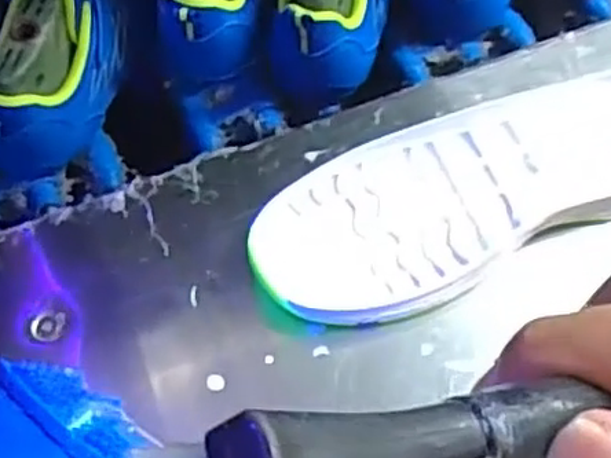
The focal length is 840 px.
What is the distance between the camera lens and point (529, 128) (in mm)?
442

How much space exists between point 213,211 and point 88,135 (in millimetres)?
107

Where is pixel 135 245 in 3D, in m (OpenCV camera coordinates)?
(-0.086, 0.008, 0.424)

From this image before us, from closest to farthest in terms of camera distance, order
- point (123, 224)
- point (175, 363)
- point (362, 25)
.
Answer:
point (175, 363) < point (123, 224) < point (362, 25)

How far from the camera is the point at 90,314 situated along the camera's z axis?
15.73 inches

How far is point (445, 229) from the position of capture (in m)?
0.416

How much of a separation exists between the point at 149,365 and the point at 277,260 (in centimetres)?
7.7

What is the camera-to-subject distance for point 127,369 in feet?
1.266

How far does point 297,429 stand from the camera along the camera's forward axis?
4.62 inches

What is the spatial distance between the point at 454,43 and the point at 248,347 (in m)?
0.255

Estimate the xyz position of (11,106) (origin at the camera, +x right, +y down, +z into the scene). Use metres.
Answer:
(-0.154, -0.064, 0.433)

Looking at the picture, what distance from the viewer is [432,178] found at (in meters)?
0.432

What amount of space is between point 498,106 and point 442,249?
0.091 m

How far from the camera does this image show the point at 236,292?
408mm

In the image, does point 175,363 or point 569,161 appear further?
point 569,161

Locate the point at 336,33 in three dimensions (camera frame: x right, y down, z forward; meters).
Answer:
(0.018, -0.111, 0.473)

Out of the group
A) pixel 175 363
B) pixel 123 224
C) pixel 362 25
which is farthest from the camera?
pixel 362 25

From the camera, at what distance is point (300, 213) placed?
42.2 centimetres

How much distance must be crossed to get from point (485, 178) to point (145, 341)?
0.614ft

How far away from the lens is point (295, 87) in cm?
51.7

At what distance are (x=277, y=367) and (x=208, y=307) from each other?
0.150ft

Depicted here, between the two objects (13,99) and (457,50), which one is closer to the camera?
(13,99)

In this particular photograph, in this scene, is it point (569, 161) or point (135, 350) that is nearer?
point (135, 350)
